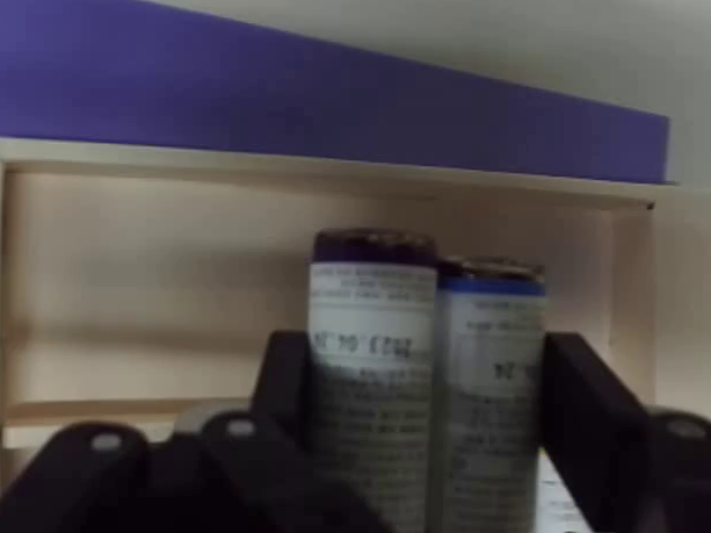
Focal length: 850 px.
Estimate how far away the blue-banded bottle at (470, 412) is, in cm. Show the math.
True span ≈ 1.9 cm
Edge pixels: (435, 411), (536, 416)
Span in pixels = √((536 − 435)² + (416 − 411)²) = 101 px
Distance = focal length × true span / span in pixels = 850 × 1.9 / 101 = 16.0 cm
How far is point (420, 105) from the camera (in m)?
0.327
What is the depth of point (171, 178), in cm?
28.7
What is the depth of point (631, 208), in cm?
34.2
